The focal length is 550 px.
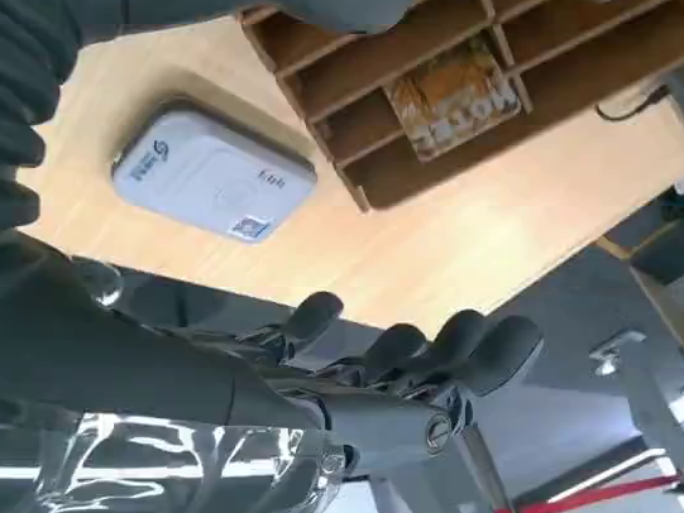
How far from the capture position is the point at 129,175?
376 mm

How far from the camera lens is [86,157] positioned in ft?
1.271

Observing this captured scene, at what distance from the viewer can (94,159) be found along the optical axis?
390mm

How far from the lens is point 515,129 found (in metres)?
0.305

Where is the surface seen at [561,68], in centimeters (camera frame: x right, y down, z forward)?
(12.7, -10.9, 30.1)

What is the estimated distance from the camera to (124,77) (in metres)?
0.347

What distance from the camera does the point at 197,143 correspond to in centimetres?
36.5

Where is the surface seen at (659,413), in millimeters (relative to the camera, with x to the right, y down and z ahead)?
(1965, 981, 3173)

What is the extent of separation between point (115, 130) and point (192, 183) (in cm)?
5.8

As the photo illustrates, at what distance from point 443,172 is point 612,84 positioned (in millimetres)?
106

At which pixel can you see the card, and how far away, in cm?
[454,114], 26.8 cm

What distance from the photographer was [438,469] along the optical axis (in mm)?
1422

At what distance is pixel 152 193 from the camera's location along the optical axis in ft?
1.278

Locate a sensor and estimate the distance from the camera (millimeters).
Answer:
[214, 176], 388 millimeters
